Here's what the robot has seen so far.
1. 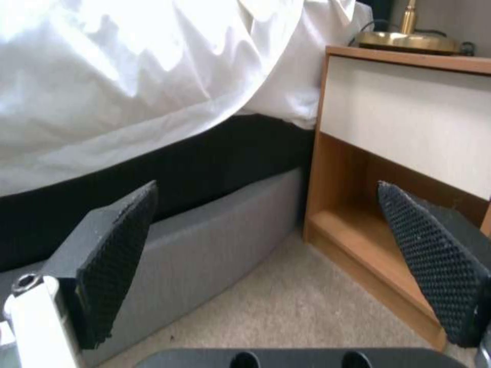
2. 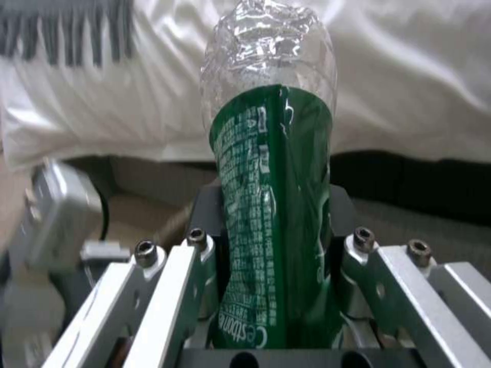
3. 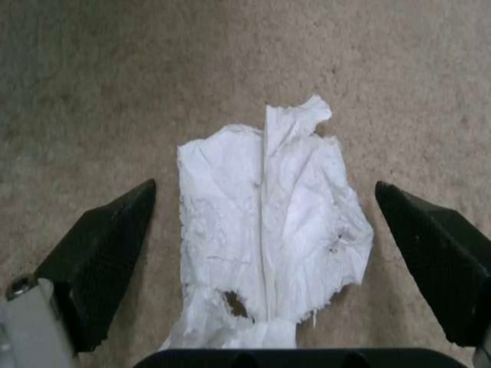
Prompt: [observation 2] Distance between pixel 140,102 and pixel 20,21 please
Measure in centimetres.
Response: Approximately 25 cm.

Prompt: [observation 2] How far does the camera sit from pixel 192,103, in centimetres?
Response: Approximately 34 cm.

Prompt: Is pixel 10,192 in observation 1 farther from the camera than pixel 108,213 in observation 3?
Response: Yes.

